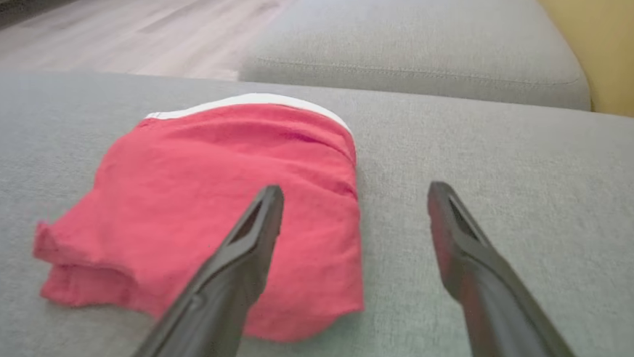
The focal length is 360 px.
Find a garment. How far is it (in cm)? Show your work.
Location: (186, 170)
Endpoints: (36, 229), (359, 214)
Apparent size = √((359 − 36)² + (229 − 214)²) = 323 px
Real size ≈ 16.6 cm
Distance = focal length × real size ÷ apparent size = 360 × 16.6 ÷ 323 = 18.5 cm
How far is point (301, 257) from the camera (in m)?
0.167
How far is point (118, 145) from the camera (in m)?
0.238
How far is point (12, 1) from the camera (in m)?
2.094
